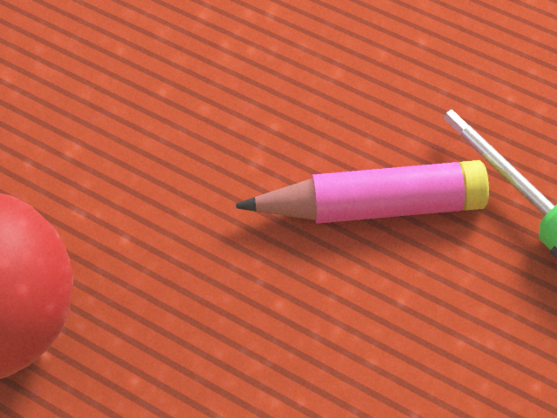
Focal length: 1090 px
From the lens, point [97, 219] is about 15.9 in away.
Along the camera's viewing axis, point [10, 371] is 13.7 in out.
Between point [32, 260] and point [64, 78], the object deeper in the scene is point [64, 78].
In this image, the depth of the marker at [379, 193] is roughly 15.3 in.
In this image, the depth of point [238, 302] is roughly 15.2 in.
